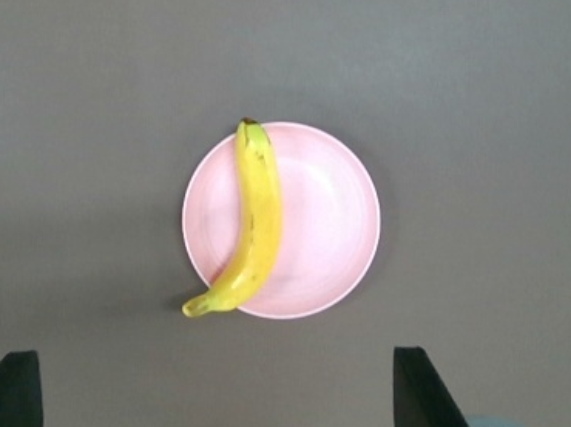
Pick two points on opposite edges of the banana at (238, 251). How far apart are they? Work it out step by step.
Physical size ~ 16.5 cm
Endpoints: (221, 310), (271, 146)
Size in the image = sqrt((271 - 221)**2 + (310 - 146)**2) = 171 px
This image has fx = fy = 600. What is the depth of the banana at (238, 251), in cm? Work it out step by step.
Depth = focal length * physical size / size in the image = 600 * 16.5 / 171 = 57.9 cm
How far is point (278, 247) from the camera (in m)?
0.614
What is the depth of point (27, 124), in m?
0.626
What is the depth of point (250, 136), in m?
0.561
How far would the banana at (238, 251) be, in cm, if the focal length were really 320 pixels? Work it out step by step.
Depth = focal length * physical size / size in the image = 320 * 16.5 / 171 = 30.9 cm
